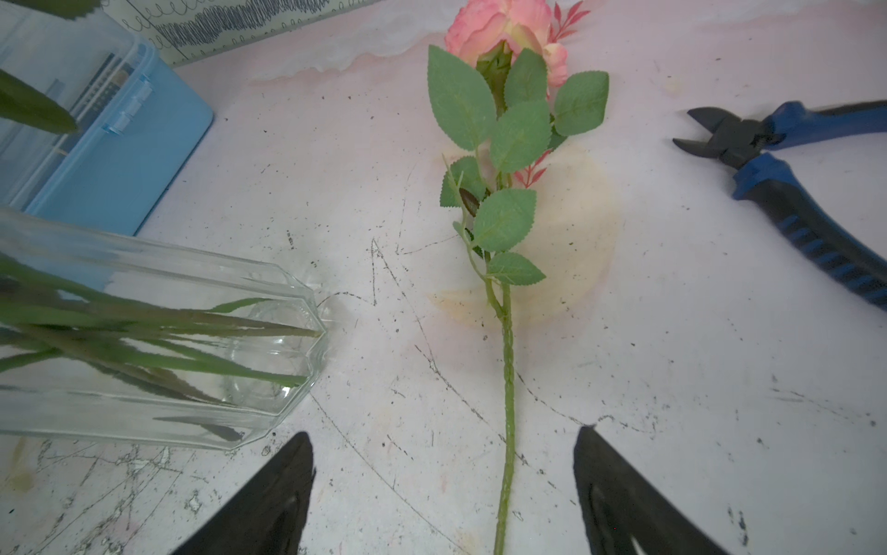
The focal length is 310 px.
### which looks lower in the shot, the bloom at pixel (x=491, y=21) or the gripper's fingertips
In the shot, the gripper's fingertips appear lower than the bloom at pixel (x=491, y=21).

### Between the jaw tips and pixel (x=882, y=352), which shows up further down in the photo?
In the photo, the jaw tips appear further down.

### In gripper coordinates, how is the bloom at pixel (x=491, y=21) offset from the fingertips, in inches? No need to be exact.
1 inch to the right, 5 inches up, 6 inches forward.

